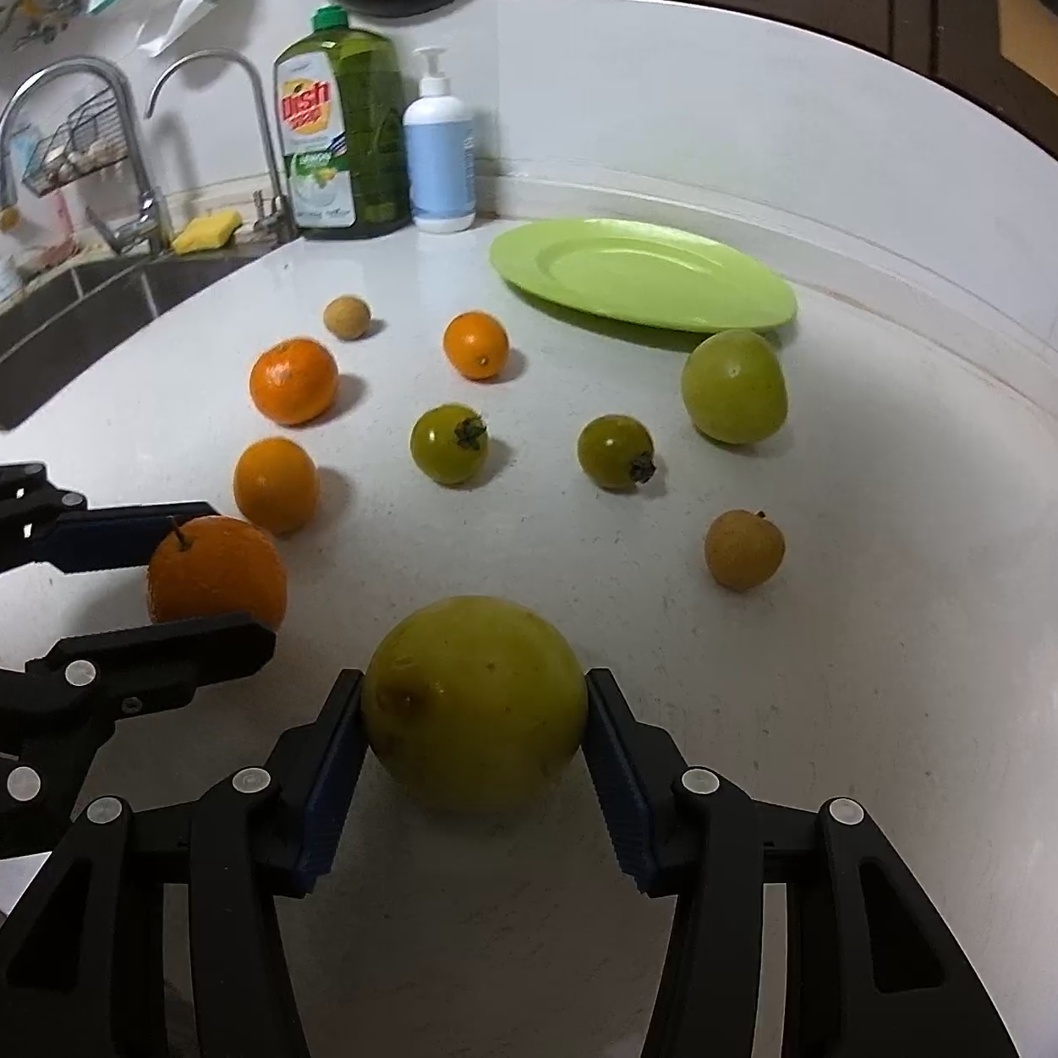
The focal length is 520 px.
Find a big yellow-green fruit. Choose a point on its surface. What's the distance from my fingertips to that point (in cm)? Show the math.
Where the fingertips would meet: at (478, 684), depth ≈ 12.9 cm
Big yellow-green fruit: at (474, 689), depth ≈ 9.0 cm
Ahead = object depth - fingertip depth = 9.0 - 12.9 = -3.9 cm
Right of the fingertips ≈ -0.1 cm
Down from the fingertips ≈ -1.0 cm
Total distance = sqrt(ahead^2 + right^2 + down^2) = sqrt((-3.9)^2 + (-0.1)^2 + (-1.0)^2) = 4.0 cm
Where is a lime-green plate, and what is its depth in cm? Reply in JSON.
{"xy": [643, 273], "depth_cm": 33.4}
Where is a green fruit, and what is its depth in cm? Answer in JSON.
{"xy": [731, 372], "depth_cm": 18.1}
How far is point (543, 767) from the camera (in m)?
0.093
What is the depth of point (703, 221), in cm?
36.7
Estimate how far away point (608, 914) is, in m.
0.101
